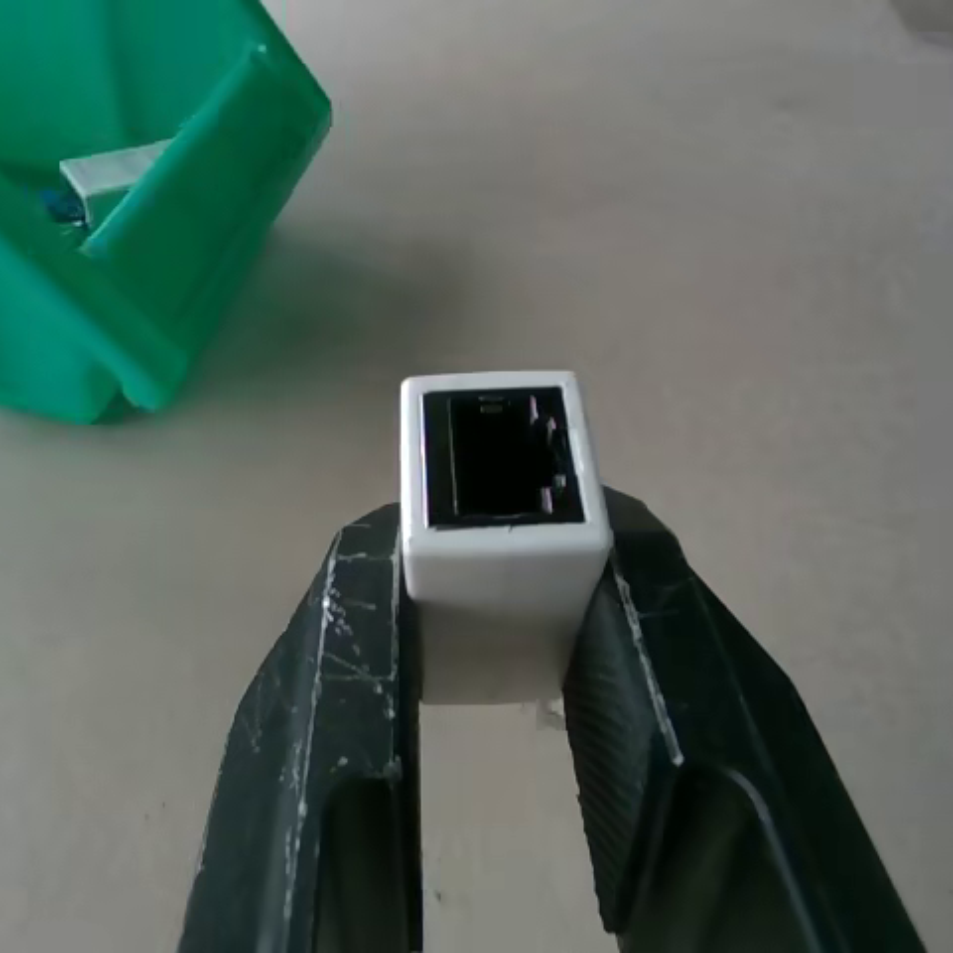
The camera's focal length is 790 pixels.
1. Width of the white coupler please. Measure in meters. Reply in plain English.
My estimate is 0.018 m.
2. How long is the white coupler in actual size? Measure in meters. Reply in plain English.
Estimated 0.035 m.
3. Compute the depth of the white coupler in camera coordinates. Measure in meters. Reply in plain English.
Depth: 0.084 m.
